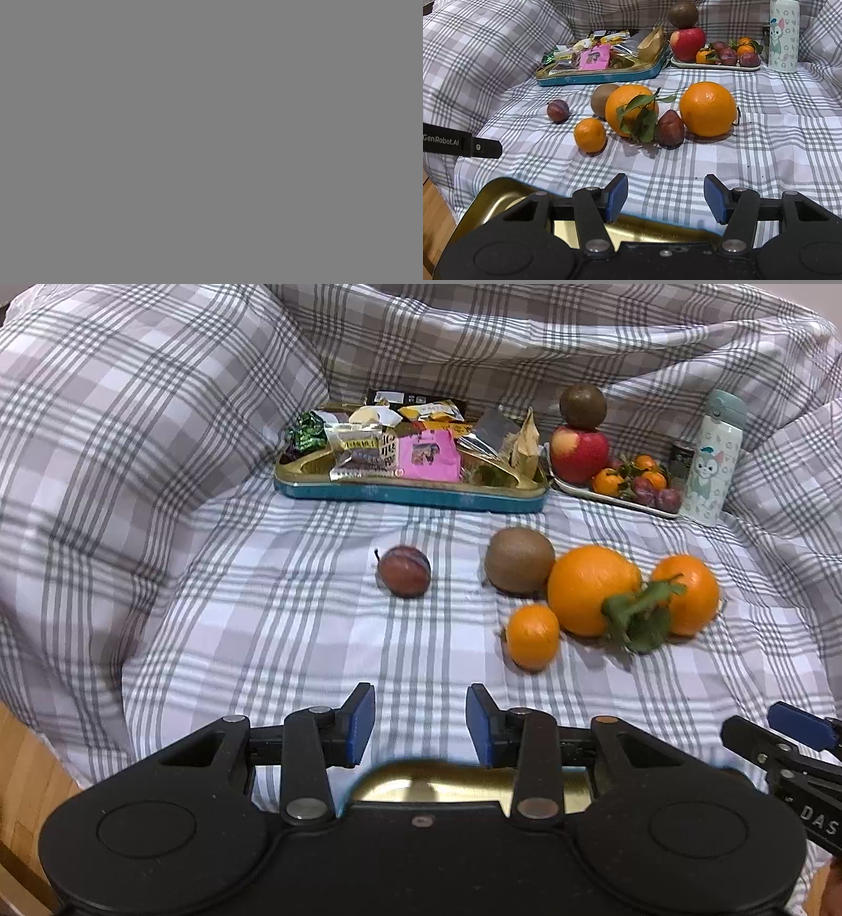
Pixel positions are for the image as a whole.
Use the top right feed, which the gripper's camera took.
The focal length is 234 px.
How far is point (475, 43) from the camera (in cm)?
36.4
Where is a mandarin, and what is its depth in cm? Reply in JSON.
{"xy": [590, 135], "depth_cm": 28.0}
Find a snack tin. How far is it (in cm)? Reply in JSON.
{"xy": [599, 73], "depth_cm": 44.1}
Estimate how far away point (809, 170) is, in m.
0.234
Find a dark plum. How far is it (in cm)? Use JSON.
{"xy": [670, 128], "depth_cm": 27.8}
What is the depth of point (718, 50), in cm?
45.6
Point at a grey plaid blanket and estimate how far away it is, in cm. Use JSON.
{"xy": [802, 136], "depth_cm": 27.7}
